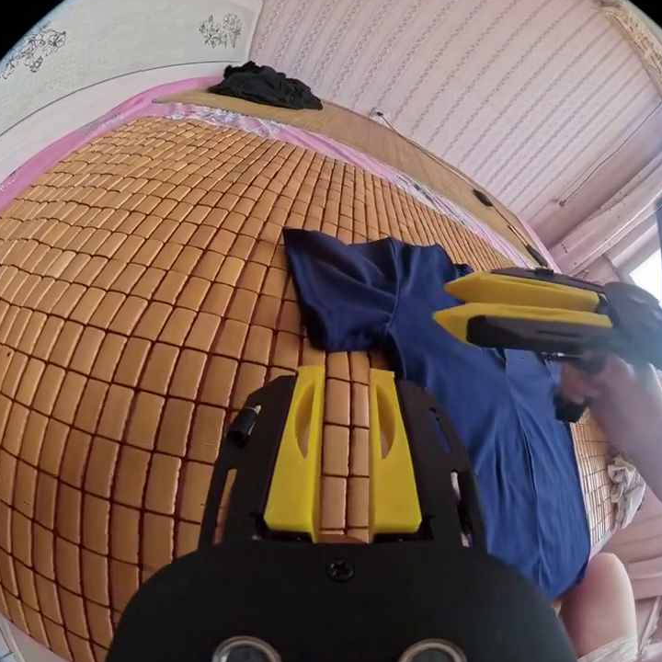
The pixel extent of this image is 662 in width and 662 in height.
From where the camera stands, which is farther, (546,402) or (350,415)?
(546,402)

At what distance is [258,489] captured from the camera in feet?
0.205

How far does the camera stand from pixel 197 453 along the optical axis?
0.453ft

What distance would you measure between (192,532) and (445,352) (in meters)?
0.285

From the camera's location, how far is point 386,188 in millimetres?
519

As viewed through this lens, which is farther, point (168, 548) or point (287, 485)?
point (168, 548)

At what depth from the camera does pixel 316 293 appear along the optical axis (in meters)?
0.244

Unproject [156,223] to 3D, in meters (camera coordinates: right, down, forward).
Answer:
(-0.182, -0.117, 0.228)

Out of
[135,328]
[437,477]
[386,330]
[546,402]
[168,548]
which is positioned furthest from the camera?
[546,402]

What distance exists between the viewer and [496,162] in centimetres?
121.8

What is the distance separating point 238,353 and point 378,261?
8.22 inches

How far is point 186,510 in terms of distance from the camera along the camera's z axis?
0.380 ft

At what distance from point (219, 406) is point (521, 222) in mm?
1956

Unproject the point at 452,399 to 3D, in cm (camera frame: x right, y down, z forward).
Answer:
(12.4, 6.8, 23.8)

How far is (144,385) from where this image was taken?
14.8 centimetres

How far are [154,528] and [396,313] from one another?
0.914 ft

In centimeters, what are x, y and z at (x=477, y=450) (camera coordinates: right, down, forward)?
(14.7, 11.7, 21.2)

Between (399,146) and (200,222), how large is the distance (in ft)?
3.406

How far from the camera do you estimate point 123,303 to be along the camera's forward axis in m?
0.172

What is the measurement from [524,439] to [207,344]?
1.241 feet

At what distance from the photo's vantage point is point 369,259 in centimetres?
31.3

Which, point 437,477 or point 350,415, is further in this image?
point 350,415

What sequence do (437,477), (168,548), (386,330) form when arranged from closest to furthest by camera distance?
(437,477), (168,548), (386,330)
